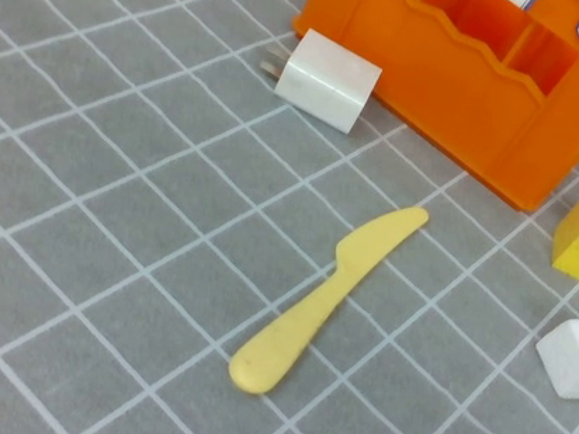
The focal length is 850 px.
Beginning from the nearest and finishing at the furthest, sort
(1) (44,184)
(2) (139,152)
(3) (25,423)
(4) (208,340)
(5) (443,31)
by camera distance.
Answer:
1. (3) (25,423)
2. (4) (208,340)
3. (1) (44,184)
4. (2) (139,152)
5. (5) (443,31)

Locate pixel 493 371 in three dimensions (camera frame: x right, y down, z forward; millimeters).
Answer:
(101, 76, 416)

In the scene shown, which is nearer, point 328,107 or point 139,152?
point 139,152

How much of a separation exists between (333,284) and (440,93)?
0.151m

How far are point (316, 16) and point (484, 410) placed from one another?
0.256m

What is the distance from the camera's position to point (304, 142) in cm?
47.6

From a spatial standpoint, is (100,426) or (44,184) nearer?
(100,426)

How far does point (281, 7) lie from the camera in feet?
1.822

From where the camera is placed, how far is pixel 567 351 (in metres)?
0.416

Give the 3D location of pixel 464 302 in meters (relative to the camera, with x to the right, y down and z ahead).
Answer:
(0.091, 0.045, 0.440)

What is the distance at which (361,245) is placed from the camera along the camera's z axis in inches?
17.15

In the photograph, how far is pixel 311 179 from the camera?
45.8 cm

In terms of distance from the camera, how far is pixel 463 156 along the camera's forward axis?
0.507m

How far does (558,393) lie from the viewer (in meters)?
0.420

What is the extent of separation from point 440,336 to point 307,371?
0.264 ft

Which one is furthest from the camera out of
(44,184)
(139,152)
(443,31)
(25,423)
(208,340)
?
(443,31)

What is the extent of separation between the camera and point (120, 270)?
373 millimetres

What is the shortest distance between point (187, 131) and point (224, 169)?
29 mm

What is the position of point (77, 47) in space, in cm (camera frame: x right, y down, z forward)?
(-11.1, -8.9, 45.8)

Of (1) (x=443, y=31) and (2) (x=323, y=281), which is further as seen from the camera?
(1) (x=443, y=31)

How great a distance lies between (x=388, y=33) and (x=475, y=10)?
5.4cm

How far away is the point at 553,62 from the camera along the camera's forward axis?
455mm

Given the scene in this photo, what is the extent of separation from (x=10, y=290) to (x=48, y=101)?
0.115 metres
